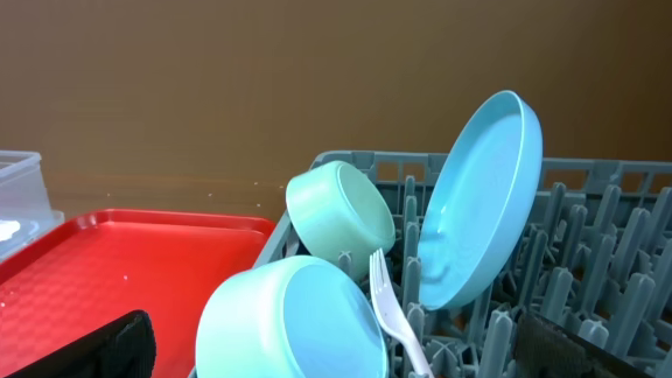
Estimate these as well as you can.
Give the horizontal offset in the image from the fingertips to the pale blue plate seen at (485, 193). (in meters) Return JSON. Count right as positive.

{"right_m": 0.134}

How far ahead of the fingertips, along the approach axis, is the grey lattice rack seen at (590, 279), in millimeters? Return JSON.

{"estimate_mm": 200}

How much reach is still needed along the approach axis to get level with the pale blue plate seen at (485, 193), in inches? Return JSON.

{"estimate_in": 9.3}

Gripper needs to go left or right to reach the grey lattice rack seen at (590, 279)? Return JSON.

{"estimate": "right"}

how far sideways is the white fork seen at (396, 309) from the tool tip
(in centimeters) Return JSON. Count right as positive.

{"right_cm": 3.8}

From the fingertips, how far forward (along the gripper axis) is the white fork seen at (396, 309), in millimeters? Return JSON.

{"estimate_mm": 113}

